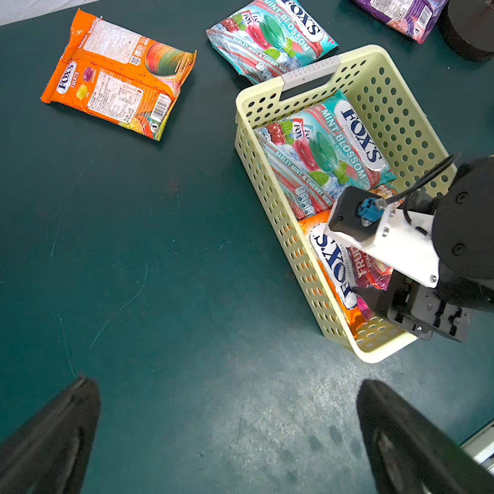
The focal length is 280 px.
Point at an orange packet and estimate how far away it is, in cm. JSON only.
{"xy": [119, 76], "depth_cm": 35.8}
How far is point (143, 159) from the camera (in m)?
0.357
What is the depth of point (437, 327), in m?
0.219
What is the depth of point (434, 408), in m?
0.337
